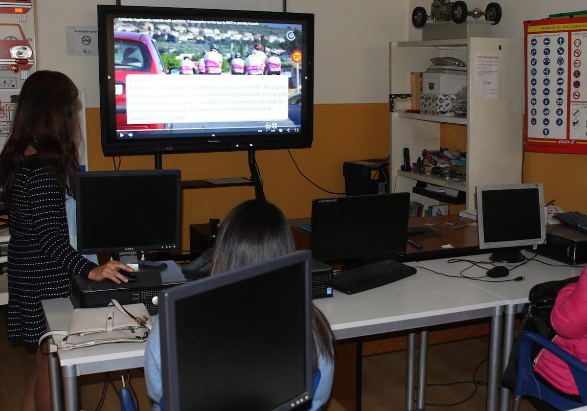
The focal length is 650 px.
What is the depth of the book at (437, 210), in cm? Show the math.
Edges: (426, 211), (449, 208)
Actual size ~ 17.0 cm
Apparent size = sqrt((449 - 426)**2 + (211 - 208)**2) = 23 px
Distance = focal length * actual size / apparent size = 650 * 17.0 / 23 = 480.4 cm
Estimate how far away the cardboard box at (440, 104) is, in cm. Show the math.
Edges: (420, 104), (455, 104)
Actual size ~ 23.8 cm
Apparent size = 455 - 420 = 35 px
Distance = focal length * actual size / apparent size = 650 * 23.8 / 35 = 442.0 cm
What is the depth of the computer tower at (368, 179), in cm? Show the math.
Edges: (343, 176), (389, 176)
Actual size ~ 35.1 cm
Apparent size = 389 - 343 = 46 px
Distance = focal length * actual size / apparent size = 650 * 35.1 / 46 = 496.0 cm
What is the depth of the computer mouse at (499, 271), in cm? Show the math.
Edges: (486, 272), (509, 271)
Actual size ~ 10.3 cm
Apparent size = sqrt((509 - 486)**2 + (272 - 271)**2) = 23 px
Distance = focal length * actual size / apparent size = 650 * 10.3 / 23 = 291.1 cm
